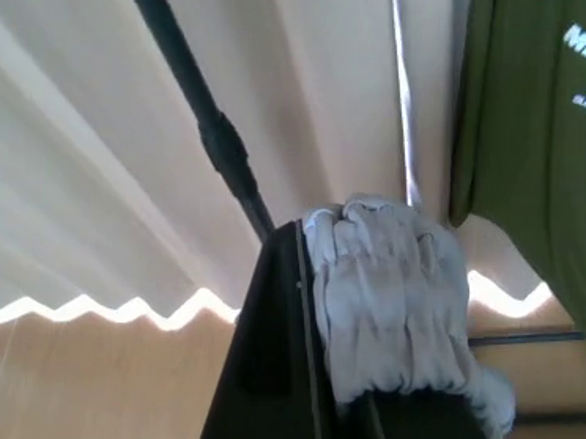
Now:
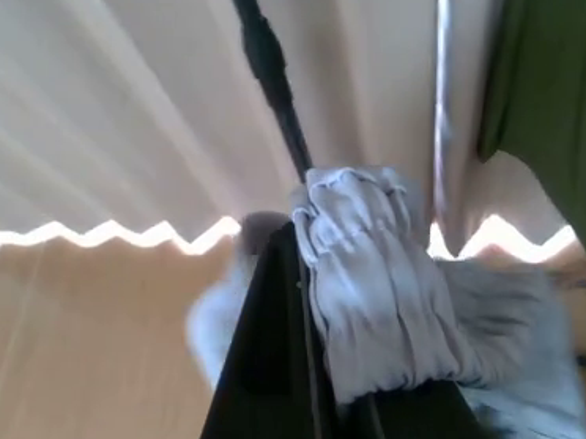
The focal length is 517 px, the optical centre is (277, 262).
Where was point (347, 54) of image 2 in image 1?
[312, 134]
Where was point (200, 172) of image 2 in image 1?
[173, 247]
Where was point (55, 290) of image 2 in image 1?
[29, 370]
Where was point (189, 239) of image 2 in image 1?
[165, 315]
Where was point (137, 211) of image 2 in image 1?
[110, 288]
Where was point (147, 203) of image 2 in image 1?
[119, 280]
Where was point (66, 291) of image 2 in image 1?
[40, 371]
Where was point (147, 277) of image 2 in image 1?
[124, 352]
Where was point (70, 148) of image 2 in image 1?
[38, 231]
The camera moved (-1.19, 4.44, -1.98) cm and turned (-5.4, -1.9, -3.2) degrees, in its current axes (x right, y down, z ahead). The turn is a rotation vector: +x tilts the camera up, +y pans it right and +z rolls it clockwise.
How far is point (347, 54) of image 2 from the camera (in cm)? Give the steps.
Match in image 1: (312, 134)
Lens distortion: small
With the camera's turn undone = (312, 134) rotated by (5.4, 1.9, 3.2) degrees = (339, 83)
Disparity in y = 83 - 54 = 29 px
Pixels from centre = 83 - 262 = -179 px
Depth = (focal length * move down - pixels from centre * move ahead) / disparity = (517 * 4.44 - (-179) * (-1.98)) / 29 = (2295.48 - 354.42) / 29 = 1941.06 / 29 = 66.9 cm
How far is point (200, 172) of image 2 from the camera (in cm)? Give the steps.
Match in image 1: (173, 247)
Lens distortion: small
With the camera's turn undone = (173, 247) rotated by (5.4, 1.9, 3.2) degrees = (192, 193)
Disparity in y = 193 - 172 = 21 px
Pixels from centre = 193 - 262 = -69 px
Depth = (focal length * move down - pixels from centre * move ahead) / disparity = (517 * 4.44 - (-69) * (-1.98)) / 21 = (2295.48 - 136.62) / 21 = 2158.86 / 21 = 102.8 cm
